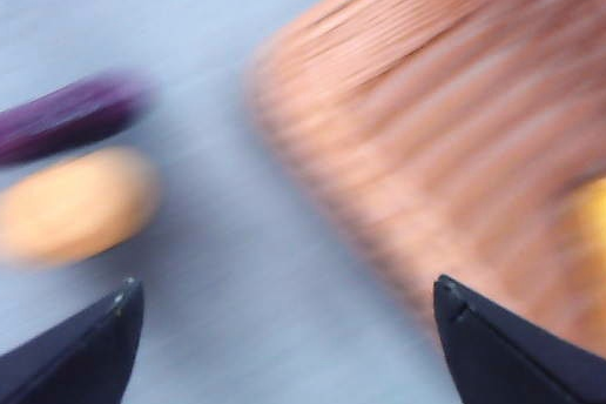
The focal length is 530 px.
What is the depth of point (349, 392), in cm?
33.0
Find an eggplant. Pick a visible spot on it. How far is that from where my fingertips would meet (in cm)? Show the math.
Where the fingertips would meet: at (290, 295), depth ≈ 13.3 cm
Eggplant: at (98, 105), depth ≈ 37.9 cm
Ahead = object depth - fingertip depth = 37.9 - 13.3 = 24.6 cm
Right of the fingertips ≈ -13.6 cm
Down from the fingertips ≈ -8.6 cm
Total distance = √(ahead² + right² + down²) = √(24.6² + (-13.6)² + (-8.6)²) = 29.4 cm
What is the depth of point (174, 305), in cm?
34.9
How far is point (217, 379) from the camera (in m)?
0.329
